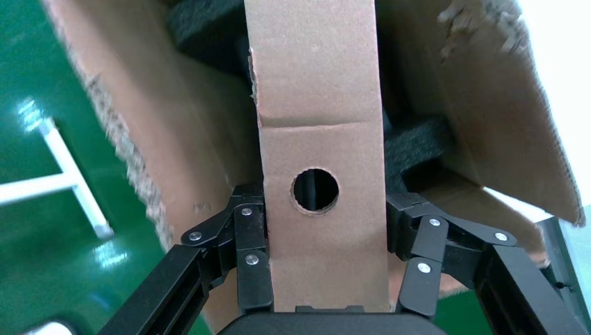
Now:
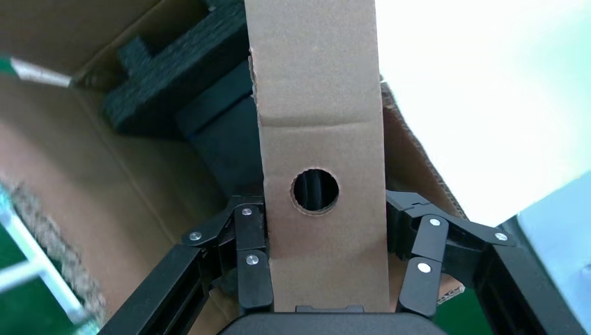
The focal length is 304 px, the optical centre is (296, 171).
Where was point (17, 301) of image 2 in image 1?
[50, 209]
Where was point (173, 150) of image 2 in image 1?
[225, 82]
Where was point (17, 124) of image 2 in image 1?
[93, 17]
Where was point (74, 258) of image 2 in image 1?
[140, 162]
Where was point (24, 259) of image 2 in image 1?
[59, 172]
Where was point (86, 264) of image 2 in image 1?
[149, 170]
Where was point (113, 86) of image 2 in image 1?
[178, 1]
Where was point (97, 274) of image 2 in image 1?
[159, 183]
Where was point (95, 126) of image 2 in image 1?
[159, 38]
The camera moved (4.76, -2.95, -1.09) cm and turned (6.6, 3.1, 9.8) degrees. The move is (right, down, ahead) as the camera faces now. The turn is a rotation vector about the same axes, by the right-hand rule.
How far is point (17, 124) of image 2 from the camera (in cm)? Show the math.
In image 1: (93, 17)
Lens distortion: small
Without the rotation = (93, 17) rotated by (-6.6, -3.1, -9.8) degrees = (58, 91)
Disparity in x = 58 − 17 = 41 px
Pixels from centre = 58 − 296 = -238 px
Depth = (focal length × move right − pixels from centre × move ahead) ÷ disparity = (304 × 4.76 − (-238) × (-1.09)) ÷ 41 = (1447.04 − 259.42) ÷ 41 = 1187.62 ÷ 41 = 29.0 cm
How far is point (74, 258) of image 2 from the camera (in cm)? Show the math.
In image 1: (140, 162)
Lens distortion: small
Without the rotation = (140, 162) rotated by (-6.6, -3.1, -9.8) degrees = (121, 226)
Disparity in x = 121 − 74 = 47 px
Pixels from centre = 121 − 296 = -175 px
Depth = (focal length × move right − pixels from centre × move ahead) ÷ disparity = (304 × 4.76 − (-175) × (-1.09)) ÷ 47 = (1447.04 − 190.75) ÷ 47 = 1256.29 ÷ 47 = 26.7 cm
